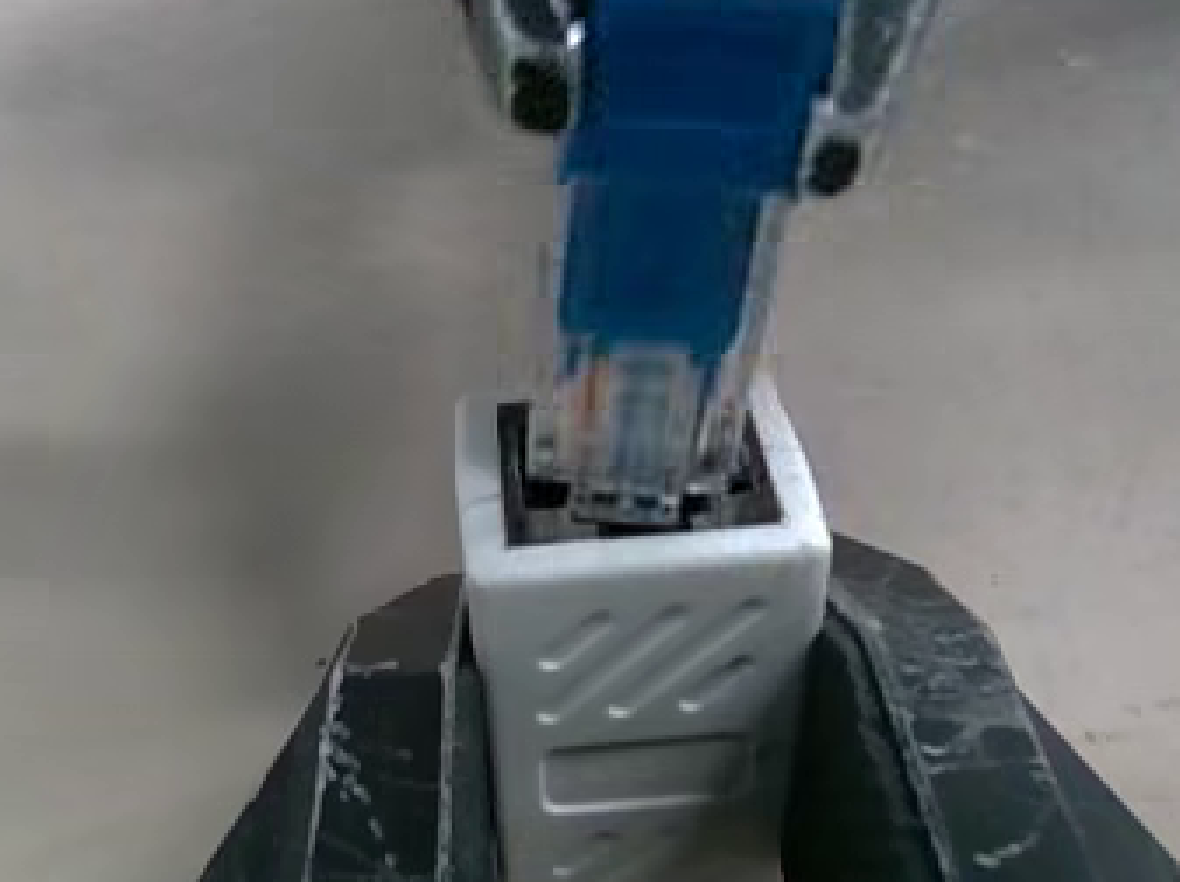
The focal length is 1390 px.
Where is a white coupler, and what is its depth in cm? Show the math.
Position in the image: (642, 729)
Endpoints: (485, 673), (809, 642)
Apparent span = √((809 − 485)² + (673 − 642)²) = 325 px
True span ≈ 1.9 cm
Distance from the camera = focal length × true span ÷ apparent span = 1390 × 1.9 ÷ 325 = 8.1 cm
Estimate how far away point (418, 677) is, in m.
0.078
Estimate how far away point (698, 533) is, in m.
0.077
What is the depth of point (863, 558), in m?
0.087
